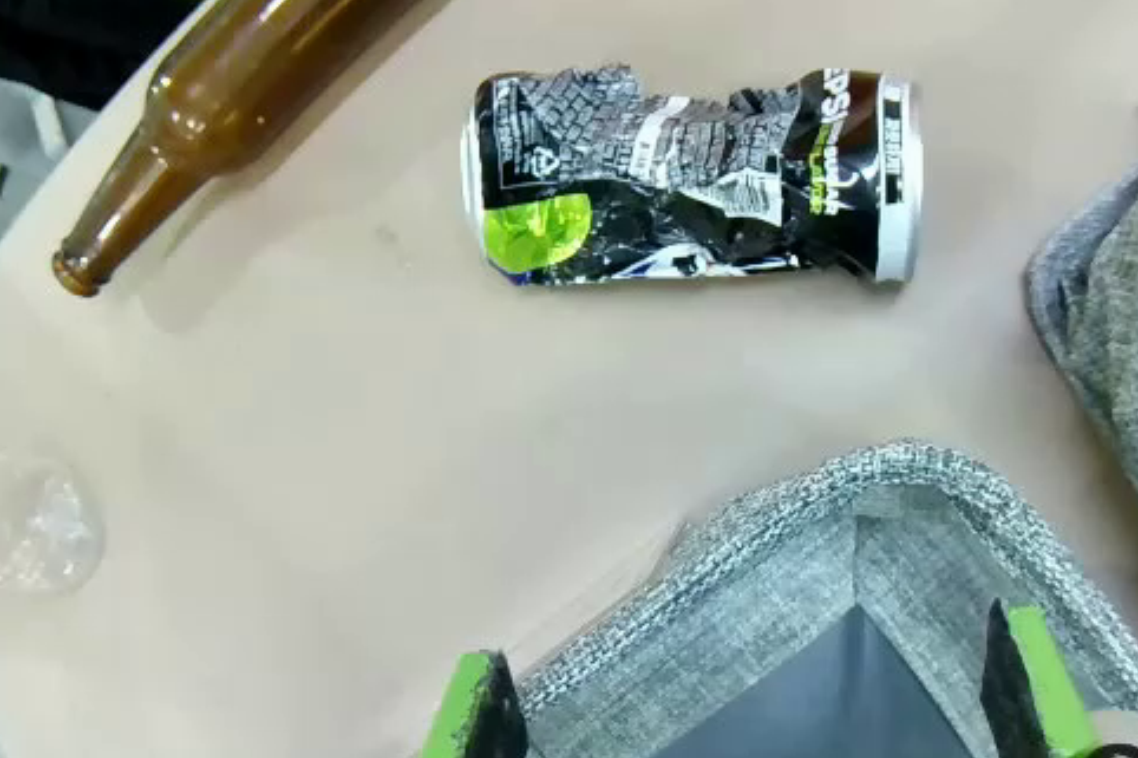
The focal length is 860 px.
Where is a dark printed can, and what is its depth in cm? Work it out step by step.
Position in the image: (596, 183)
Edges: (692, 99), (694, 273)
Size in the image = sqrt((694 - 692)^2 + (273 - 99)^2) = 174 px
True size: about 5.0 cm
Depth = focal length * true size / size in the image = 860 * 5.0 / 174 = 24.7 cm
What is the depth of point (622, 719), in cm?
23.3
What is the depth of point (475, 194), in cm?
23.3
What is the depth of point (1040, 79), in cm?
22.8
